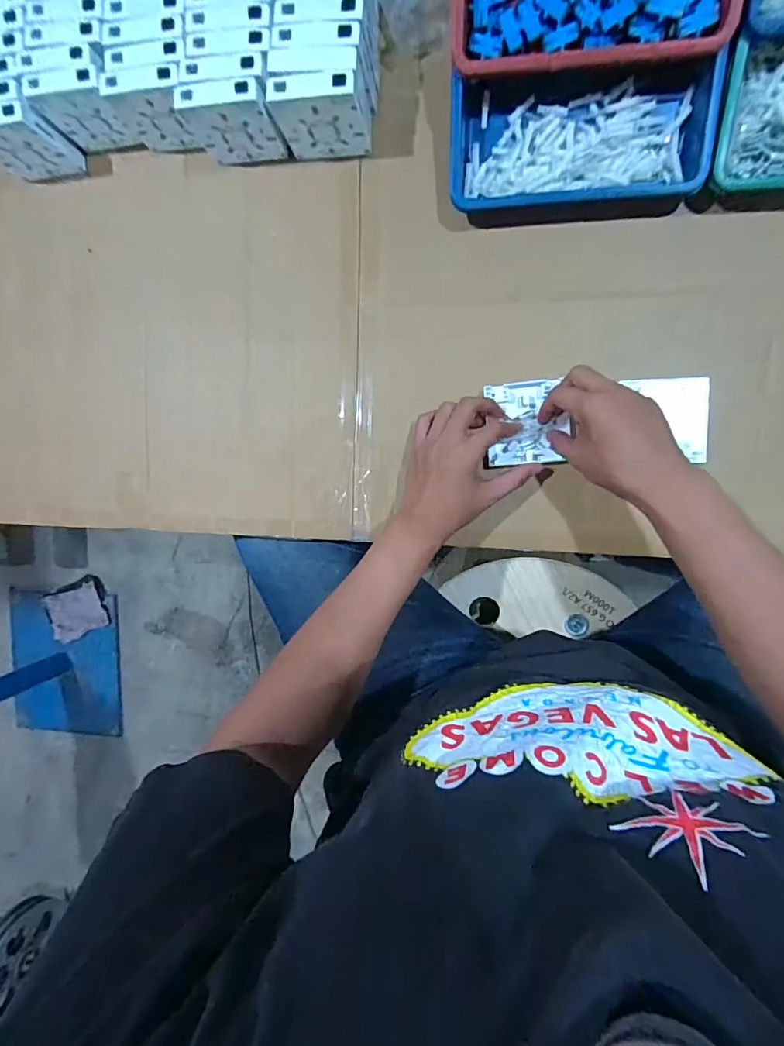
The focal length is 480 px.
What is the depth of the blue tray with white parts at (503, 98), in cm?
46.6
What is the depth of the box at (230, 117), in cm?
49.5
